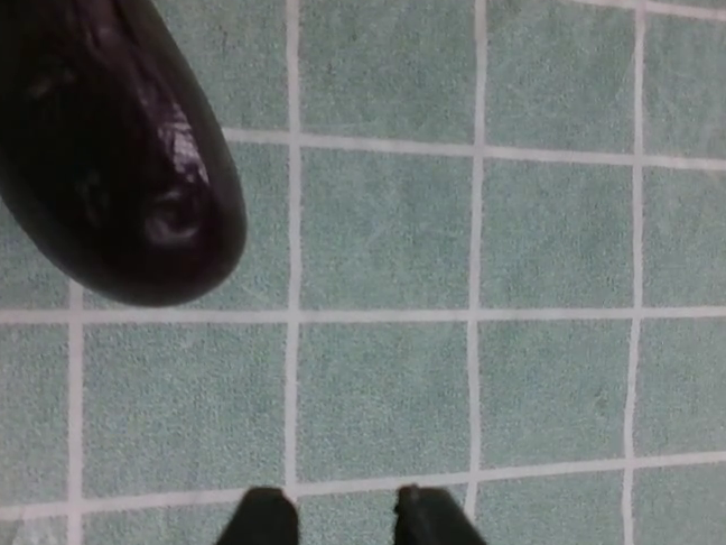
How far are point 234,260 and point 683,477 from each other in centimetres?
14.9

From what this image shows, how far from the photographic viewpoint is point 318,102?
22.4 centimetres

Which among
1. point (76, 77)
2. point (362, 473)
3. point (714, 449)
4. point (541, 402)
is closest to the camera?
point (76, 77)

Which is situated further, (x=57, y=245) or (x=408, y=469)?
(x=408, y=469)

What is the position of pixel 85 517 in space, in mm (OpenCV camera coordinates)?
(-57, 50, 204)

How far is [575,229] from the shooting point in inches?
10.01

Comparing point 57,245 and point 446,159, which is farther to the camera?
point 446,159

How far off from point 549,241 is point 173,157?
11.2cm

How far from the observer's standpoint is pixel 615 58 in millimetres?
259

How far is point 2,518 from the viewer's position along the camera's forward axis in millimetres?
197

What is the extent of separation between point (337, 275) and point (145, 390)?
50 mm

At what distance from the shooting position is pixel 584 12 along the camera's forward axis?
0.254 meters

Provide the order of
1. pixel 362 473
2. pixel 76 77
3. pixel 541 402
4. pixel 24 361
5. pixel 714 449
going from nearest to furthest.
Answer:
1. pixel 76 77
2. pixel 24 361
3. pixel 362 473
4. pixel 541 402
5. pixel 714 449

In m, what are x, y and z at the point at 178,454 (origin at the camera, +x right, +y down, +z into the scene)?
(-0.039, 0.039, 0.212)

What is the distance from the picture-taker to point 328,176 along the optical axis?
0.225 m

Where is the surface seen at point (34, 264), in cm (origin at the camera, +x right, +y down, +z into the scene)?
(-6.5, -0.2, 19.9)

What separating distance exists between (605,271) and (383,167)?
67 mm

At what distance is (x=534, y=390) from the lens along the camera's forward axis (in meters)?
0.250

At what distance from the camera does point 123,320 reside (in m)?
0.206

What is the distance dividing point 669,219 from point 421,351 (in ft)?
0.259

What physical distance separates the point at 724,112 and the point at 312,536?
15.5cm

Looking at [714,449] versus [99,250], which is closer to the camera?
[99,250]

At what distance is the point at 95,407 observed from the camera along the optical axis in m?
0.204
